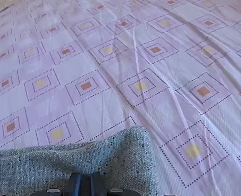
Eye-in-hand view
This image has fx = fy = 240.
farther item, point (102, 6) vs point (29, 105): Point (102, 6)
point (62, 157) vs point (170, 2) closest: Point (62, 157)
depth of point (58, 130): 20.2 centimetres
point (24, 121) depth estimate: 22.0 centimetres
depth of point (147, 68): 23.4 centimetres
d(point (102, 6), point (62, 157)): 29.3 centimetres
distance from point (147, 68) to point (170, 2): 15.6 centimetres
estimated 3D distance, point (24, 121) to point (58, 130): 4.3 centimetres
